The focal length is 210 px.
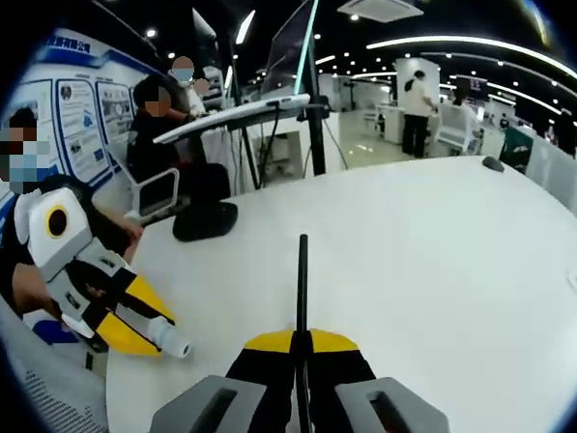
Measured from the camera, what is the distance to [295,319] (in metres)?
0.144

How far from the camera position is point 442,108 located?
71.56 inches

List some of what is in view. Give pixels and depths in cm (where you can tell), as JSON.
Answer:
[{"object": "gland", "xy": [174, 347], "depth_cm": 9.3}, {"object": "cable", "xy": [302, 281]}]

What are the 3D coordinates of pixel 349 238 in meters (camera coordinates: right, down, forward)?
(0.068, 0.024, 0.219)

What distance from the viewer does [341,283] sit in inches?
6.62

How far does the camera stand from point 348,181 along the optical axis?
0.348 metres

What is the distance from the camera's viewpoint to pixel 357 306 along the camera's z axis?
14.5cm

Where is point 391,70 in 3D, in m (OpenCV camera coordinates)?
(2.657, -3.920, 3.835)

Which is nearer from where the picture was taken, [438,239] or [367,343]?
[367,343]

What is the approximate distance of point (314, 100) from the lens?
42.6cm

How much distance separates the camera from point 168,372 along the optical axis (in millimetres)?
103

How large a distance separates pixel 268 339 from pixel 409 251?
0.569ft

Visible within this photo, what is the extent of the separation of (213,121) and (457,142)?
2.744 meters

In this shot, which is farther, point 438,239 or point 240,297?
point 438,239

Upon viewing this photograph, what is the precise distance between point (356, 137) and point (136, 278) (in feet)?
14.561

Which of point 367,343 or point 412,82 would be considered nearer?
point 367,343

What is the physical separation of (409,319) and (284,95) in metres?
0.384

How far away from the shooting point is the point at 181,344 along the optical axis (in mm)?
96
